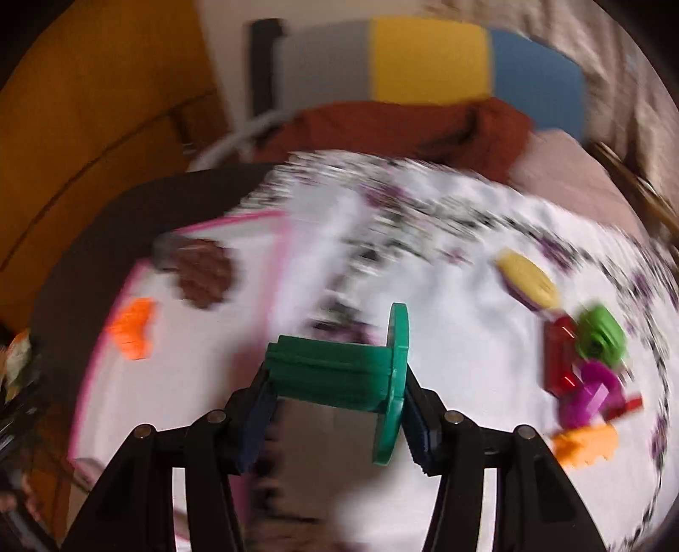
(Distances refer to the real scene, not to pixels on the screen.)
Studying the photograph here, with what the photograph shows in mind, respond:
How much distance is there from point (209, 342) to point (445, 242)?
0.812 ft

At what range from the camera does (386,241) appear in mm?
256

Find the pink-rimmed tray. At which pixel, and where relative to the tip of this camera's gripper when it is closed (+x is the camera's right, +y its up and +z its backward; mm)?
[280, 255], offset (-52, 77, -117)

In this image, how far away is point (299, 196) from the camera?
331mm

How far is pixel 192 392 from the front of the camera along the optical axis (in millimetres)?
180

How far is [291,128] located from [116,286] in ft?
2.274

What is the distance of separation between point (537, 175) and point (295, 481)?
2.126 feet

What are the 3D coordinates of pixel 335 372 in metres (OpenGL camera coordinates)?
(0.001, -0.029, -0.098)

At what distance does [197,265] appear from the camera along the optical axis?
205 mm

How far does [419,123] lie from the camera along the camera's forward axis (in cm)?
51.9

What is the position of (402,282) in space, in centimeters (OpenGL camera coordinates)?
(6.0, 1.3, -22.3)

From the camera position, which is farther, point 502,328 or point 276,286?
point 276,286

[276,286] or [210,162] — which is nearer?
[276,286]

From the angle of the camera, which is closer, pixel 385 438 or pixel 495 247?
pixel 385 438

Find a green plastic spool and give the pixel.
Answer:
(340, 374)

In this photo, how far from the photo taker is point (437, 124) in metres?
0.497

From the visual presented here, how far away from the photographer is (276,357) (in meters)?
0.104

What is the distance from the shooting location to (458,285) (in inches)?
8.46
